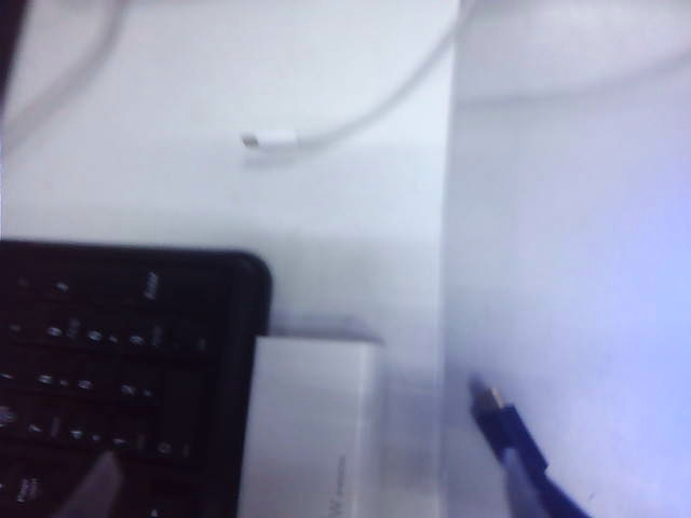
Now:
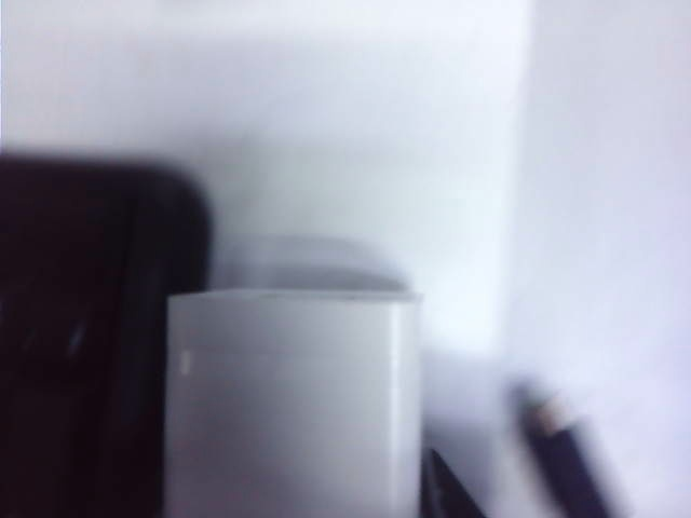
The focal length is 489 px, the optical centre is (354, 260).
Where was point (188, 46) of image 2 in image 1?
[261, 183]
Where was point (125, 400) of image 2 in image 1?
[229, 373]
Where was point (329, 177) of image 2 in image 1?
[339, 251]
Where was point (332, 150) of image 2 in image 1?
[340, 237]
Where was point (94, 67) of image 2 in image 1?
[209, 194]
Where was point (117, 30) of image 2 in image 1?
[222, 174]
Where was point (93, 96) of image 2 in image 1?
[208, 210]
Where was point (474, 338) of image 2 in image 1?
[421, 340]
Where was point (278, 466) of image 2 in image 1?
[309, 402]
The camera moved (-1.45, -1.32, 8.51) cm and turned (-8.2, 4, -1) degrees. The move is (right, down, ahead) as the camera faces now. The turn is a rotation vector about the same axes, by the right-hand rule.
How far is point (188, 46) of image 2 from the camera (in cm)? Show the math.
In image 1: (261, 183)
Lens distortion: small
With the camera's turn undone = (261, 183) rotated by (8.2, -4, 1) degrees = (223, 105)
Parallax in y = 105 - 46 = 59 px
Pixels from centre = 105 - 260 = -155 px
Depth = (focal length · move down - pixels from centre · move ahead) / parallax = (489 · (-1.32) - (-155) · 8.51) / 59 = (-645.48 - (-1319.05)) / 59 = 673.57 / 59 = 11.4 cm
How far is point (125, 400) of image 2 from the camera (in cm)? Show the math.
In image 1: (229, 373)
Lens distortion: small
With the camera's turn undone = (229, 373) rotated by (8.2, -4, 1) degrees = (194, 300)
Parallax in y = 300 - 400 = -100 px
Pixels from centre = 300 - 260 = 40 px
Depth = (focal length · move down - pixels from centre · move ahead) / parallax = (489 · (-1.32) - 40 · 8.51) / (-100) = (-645.48 - 340.4) / (-100) = -985.88 / (-100) = 9.9 cm
